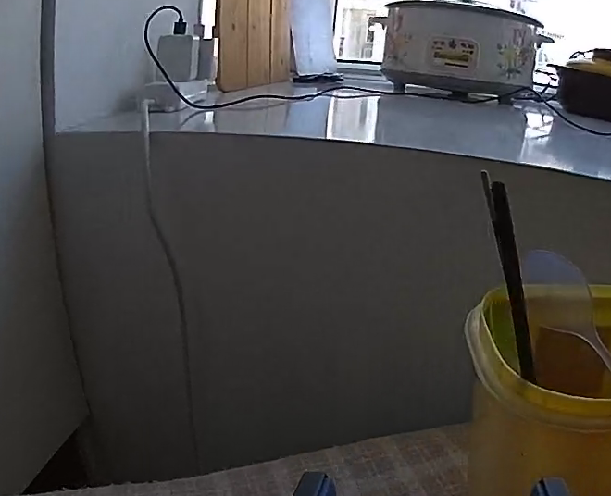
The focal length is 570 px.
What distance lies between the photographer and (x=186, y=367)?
53.2 cm

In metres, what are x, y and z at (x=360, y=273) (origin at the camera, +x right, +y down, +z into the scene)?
(0.044, 0.020, 0.454)

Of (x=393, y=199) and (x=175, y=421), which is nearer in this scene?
(x=393, y=199)

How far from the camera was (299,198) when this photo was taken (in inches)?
17.77

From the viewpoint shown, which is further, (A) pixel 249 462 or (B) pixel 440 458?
(A) pixel 249 462

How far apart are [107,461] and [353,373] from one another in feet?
1.17

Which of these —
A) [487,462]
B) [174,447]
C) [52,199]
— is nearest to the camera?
[487,462]

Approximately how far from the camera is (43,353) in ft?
1.77

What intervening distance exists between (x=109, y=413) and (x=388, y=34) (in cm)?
69.9

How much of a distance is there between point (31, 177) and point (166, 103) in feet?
0.54

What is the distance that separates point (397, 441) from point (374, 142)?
0.22 meters

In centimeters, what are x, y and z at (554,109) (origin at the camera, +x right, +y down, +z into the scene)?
(39.8, -24.3, 86.9)

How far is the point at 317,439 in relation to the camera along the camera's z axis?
51.8 cm

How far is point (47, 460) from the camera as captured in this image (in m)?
0.54

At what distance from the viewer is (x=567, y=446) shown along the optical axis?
0.20 meters

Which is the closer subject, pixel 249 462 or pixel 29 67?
pixel 29 67

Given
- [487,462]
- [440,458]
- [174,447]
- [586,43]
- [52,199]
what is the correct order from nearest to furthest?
[487,462], [440,458], [52,199], [174,447], [586,43]

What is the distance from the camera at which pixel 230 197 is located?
469mm

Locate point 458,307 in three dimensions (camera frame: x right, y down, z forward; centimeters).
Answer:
(12.1, 4.6, 43.8)

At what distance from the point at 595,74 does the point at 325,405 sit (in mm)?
705

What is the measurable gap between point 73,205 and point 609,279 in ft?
1.57

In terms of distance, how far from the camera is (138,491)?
1.089 feet

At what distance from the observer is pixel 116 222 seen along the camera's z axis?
1.677 ft
